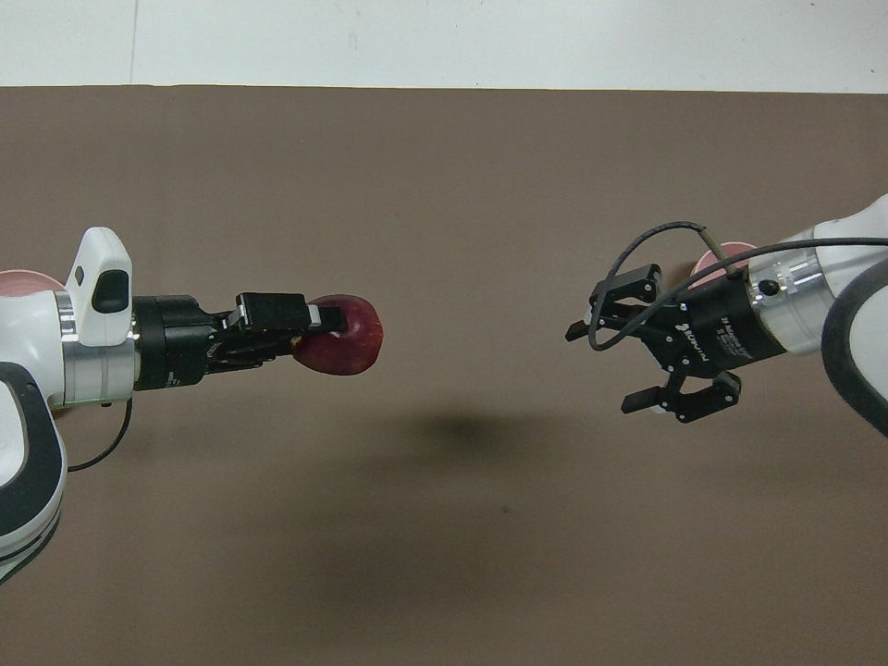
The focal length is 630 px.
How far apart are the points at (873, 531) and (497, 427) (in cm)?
52.2
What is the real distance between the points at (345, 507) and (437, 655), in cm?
22.3
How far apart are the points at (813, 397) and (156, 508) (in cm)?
91.2
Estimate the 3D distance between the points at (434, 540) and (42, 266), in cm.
66.0
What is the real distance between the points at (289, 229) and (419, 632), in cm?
57.1
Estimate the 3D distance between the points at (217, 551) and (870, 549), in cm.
87.0
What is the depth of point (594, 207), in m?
0.908
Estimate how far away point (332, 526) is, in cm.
84.7
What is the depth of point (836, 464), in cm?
86.0
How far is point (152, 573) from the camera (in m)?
0.829
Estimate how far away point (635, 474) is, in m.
0.858
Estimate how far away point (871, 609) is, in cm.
83.6
